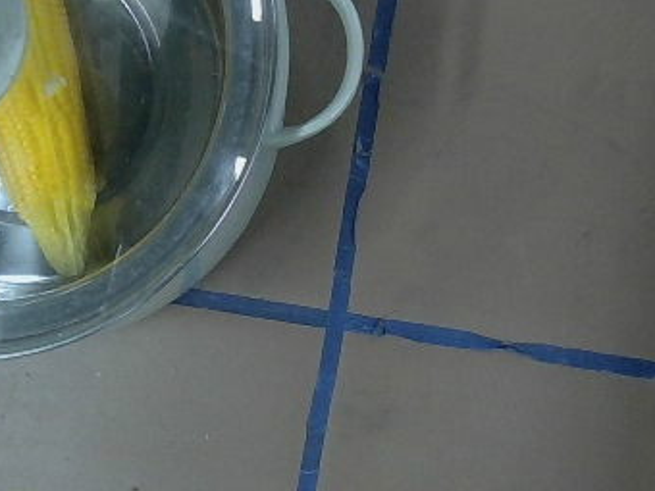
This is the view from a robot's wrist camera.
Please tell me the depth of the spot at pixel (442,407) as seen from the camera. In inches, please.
The depth is 19.2 inches.
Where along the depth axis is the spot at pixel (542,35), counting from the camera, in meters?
Approximately 0.491 meters.
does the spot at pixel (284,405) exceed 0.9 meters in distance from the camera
no
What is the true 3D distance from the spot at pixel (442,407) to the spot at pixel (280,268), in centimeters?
I get 11.6 centimeters.
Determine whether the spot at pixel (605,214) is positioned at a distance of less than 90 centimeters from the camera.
yes
